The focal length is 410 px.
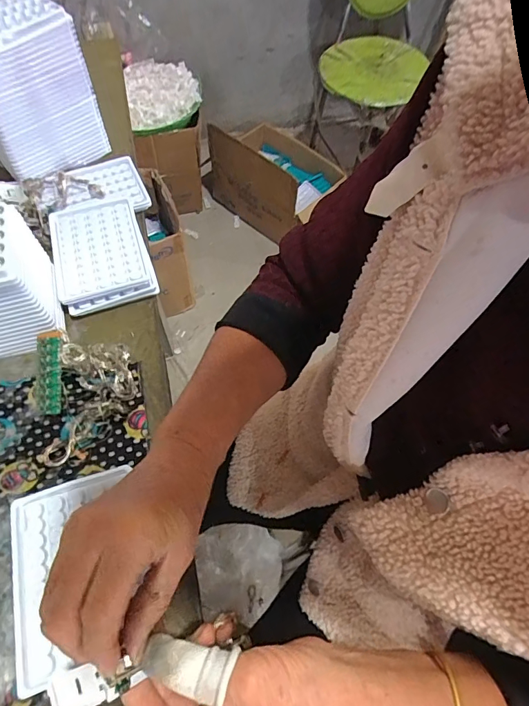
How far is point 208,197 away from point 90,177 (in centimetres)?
104.2

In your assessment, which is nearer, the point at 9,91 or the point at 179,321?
the point at 9,91

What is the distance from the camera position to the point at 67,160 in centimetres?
52.5

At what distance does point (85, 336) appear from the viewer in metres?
0.416

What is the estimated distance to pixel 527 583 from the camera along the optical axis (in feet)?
0.713

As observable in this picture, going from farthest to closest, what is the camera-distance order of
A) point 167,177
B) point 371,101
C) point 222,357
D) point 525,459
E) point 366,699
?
point 167,177 → point 371,101 → point 222,357 → point 366,699 → point 525,459

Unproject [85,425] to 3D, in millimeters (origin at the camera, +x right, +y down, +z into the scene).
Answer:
(-162, 66, 368)

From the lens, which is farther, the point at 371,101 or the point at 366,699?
the point at 371,101

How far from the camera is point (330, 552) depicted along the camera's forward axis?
41.1cm

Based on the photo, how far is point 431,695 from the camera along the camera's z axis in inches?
9.01

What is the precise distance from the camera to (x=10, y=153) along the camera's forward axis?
1.567ft

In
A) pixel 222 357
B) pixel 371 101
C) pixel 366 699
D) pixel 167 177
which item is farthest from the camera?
pixel 167 177

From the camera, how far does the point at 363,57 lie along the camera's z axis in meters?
1.229

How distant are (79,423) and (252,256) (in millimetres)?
1129

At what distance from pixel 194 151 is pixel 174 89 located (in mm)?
184

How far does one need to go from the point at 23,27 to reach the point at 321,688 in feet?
2.044

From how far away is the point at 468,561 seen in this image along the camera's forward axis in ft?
0.783

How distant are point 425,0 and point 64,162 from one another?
1.453 metres

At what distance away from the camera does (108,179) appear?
524 millimetres

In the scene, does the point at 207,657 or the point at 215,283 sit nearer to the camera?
the point at 207,657

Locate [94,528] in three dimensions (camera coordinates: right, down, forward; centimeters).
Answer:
(-9.2, 9.4, 21.9)

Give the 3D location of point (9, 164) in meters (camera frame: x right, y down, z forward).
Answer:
(-0.311, -0.229, 0.494)

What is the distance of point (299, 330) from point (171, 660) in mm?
252
